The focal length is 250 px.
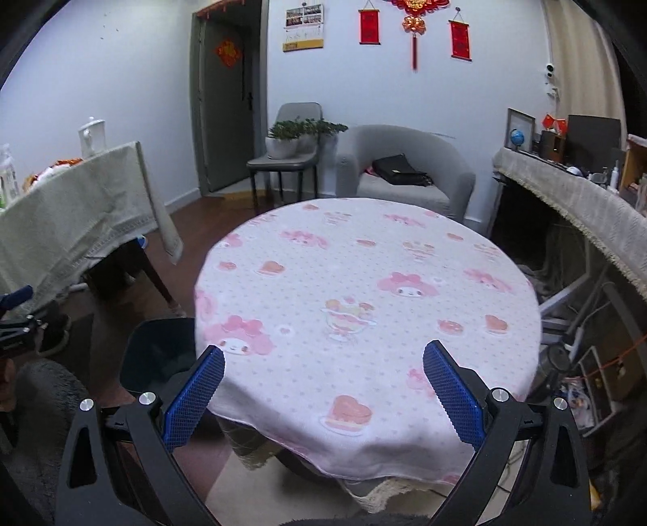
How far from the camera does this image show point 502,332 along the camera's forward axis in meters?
0.216

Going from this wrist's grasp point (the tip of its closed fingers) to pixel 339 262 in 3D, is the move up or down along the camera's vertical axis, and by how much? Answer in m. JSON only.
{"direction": "up", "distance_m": 0.050}

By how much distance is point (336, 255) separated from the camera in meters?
0.340

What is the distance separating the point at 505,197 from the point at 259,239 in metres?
1.517

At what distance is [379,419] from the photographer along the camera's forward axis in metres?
0.156

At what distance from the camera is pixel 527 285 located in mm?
280

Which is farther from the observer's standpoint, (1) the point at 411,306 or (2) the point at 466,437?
(1) the point at 411,306

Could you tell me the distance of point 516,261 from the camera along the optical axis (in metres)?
1.310

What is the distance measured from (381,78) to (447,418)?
1.815 metres

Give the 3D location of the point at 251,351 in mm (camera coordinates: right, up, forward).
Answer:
(-63, -70, 207)

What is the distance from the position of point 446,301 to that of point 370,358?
0.124 m

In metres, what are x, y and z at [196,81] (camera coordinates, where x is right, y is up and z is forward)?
(-1.208, 1.838, 1.614)

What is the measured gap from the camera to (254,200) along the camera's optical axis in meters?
1.581

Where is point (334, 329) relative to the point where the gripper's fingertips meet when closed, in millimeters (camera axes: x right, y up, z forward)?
(10, -17, 103)

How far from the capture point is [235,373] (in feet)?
0.616

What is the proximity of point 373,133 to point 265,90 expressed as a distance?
958mm

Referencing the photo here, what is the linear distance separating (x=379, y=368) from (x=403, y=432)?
61 mm

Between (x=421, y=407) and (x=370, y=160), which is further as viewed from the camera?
(x=370, y=160)

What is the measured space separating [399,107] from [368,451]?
1784 mm

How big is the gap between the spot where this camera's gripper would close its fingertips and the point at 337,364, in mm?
82

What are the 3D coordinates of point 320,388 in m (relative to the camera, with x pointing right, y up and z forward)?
(-0.002, -0.090, 0.179)

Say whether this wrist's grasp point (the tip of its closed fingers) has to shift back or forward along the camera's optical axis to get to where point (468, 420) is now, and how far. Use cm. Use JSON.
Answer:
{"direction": "back", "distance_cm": 6.7}

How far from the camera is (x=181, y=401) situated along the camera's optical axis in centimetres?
6.7

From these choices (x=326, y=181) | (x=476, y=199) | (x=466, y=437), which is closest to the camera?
(x=466, y=437)

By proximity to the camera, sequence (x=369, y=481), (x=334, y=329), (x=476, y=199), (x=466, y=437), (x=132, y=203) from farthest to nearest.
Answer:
(x=476, y=199) > (x=132, y=203) > (x=334, y=329) > (x=369, y=481) > (x=466, y=437)

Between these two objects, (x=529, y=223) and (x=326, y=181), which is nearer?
(x=529, y=223)

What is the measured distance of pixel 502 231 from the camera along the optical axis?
1.287 m
